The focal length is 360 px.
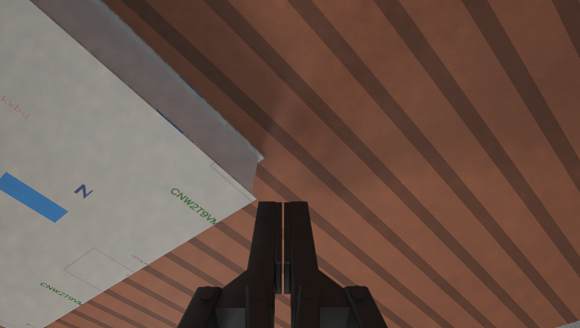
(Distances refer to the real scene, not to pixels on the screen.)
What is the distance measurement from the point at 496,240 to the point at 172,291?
0.597 ft

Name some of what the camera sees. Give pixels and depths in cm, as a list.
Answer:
- book (100,158): 12.4 cm

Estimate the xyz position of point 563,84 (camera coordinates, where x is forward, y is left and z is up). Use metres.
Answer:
(0.126, -0.096, 0.028)

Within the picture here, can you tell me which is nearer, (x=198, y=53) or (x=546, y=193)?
(x=198, y=53)

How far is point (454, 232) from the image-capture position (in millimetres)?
174

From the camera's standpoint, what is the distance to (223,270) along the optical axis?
0.664 ft

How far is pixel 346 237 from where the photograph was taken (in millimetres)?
180

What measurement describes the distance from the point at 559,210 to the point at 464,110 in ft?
0.25

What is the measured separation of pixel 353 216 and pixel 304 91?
0.07 meters

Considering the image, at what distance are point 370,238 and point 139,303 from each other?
153mm

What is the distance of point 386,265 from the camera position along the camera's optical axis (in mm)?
192

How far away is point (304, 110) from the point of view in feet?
0.45

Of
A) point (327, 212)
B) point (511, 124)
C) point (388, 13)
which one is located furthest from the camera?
point (327, 212)

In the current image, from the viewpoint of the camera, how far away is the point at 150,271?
20.7 centimetres

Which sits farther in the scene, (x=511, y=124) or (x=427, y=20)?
(x=511, y=124)

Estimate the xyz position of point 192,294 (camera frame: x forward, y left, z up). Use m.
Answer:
(0.218, 0.059, -0.079)

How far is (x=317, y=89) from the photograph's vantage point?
0.13 m

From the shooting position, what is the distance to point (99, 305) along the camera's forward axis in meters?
0.23
